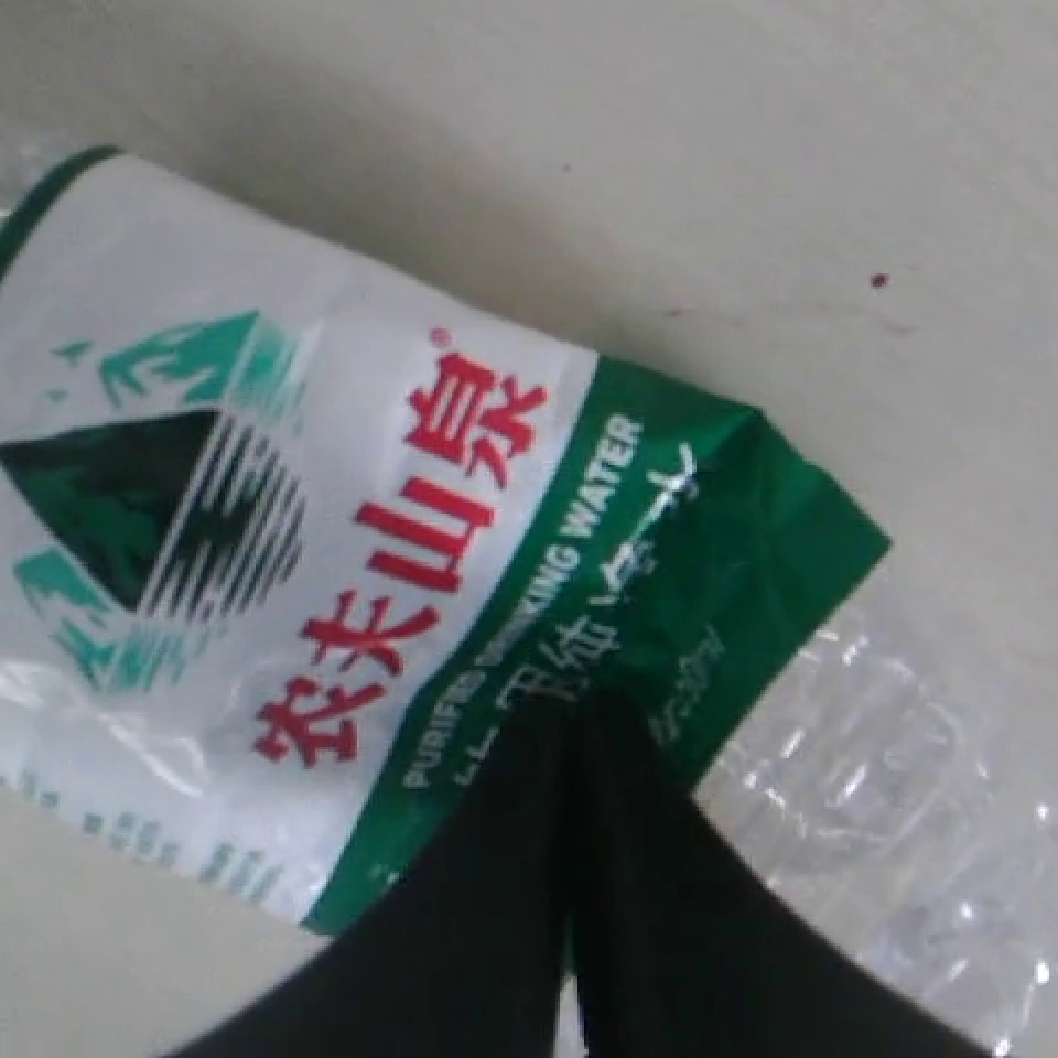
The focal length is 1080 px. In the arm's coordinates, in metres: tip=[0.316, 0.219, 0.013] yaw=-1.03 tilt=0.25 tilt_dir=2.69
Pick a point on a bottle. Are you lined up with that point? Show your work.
Bottle: pixel (915, 821)
Going straight down, the gripper lands at: (619, 648)
Error right in the image ≈ 0.040 m
Error up in the image ≈ -0.019 m
Image right, in the arm's axes = (cos(yaw), sin(yaw)) = (cos(-1.03), sin(-1.03)) = (0.515, -0.857)
Image up, in the arm's axes = (-sin(yaw), cos(yaw)) = (0.857, 0.515)
Move = error right × image right + error up × image up = 0.040 × (0.515, -0.857) + (-0.019) × (0.857, 0.515) = (0.004, -0.044) m
Target = tip + move = (0.316, 0.219) + (0.004, -0.044) = (0.320, 0.175) m
Length of the move = √(0.004² + (-0.044)²) = 0.044 m
Lined up (within 0.02 m)? 0.044 ≥ 0.02, so no
